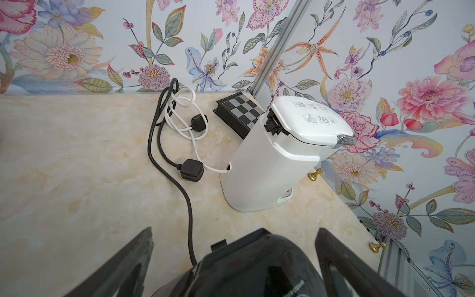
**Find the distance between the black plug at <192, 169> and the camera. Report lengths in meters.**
0.348m

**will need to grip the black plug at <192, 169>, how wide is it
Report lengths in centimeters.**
4.9cm

